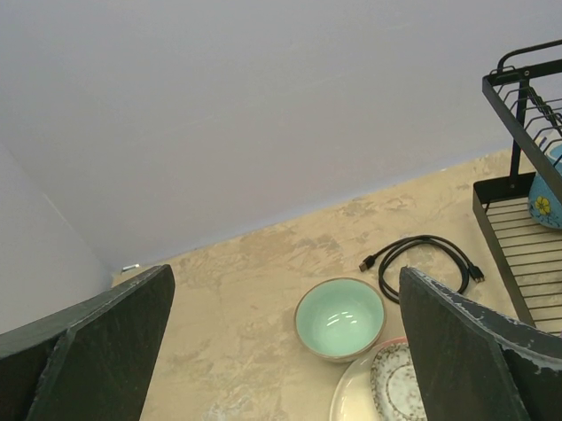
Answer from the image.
viewer distance to the grey speckled oval dish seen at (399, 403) - 0.434 m
the teal bowl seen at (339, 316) horizontal offset from tool tip - right by 0.056 m
end effector lateral offset to the grey speckled oval dish - right by 0.117 m
forward reach from the gripper tips to the teal bowl - 0.161 m
